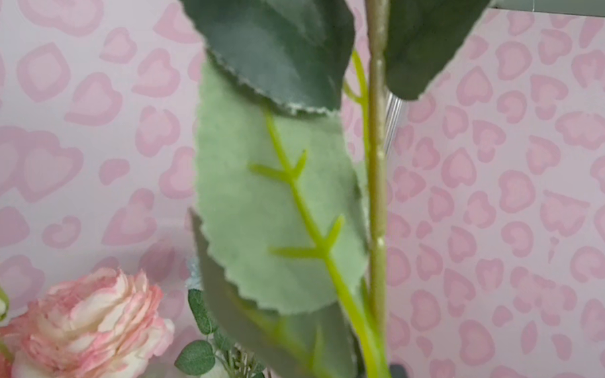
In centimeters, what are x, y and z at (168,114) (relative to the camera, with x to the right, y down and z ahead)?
(-17.6, -9.9, 64.7)

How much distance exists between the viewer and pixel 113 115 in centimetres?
60.4

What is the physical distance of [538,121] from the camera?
72.3 cm

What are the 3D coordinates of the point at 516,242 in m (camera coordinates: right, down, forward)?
(0.370, 0.087, 0.744)

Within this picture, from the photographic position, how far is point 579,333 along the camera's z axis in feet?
2.198

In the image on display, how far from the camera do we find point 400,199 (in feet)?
2.979

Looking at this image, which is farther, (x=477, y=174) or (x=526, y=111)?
(x=477, y=174)

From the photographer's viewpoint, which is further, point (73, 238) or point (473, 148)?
point (473, 148)

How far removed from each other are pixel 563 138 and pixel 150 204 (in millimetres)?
647

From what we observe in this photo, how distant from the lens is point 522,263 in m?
0.737

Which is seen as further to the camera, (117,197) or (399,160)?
(399,160)

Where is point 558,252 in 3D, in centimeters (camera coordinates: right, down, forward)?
(42.0, 9.8, 69.6)

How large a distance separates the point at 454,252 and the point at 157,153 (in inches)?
20.88

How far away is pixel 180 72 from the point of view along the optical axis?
2.097 ft

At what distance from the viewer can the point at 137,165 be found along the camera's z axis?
641 mm

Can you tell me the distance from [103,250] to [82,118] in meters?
0.165

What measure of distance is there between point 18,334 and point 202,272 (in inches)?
8.32

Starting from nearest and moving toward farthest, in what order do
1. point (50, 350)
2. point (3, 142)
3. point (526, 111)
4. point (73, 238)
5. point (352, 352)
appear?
point (352, 352)
point (50, 350)
point (3, 142)
point (73, 238)
point (526, 111)

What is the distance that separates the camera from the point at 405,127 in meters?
0.909

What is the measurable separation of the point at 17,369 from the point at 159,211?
0.444 m

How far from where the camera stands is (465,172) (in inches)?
31.99

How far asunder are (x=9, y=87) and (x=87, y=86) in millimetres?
74

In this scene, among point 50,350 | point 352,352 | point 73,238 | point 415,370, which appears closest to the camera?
point 352,352
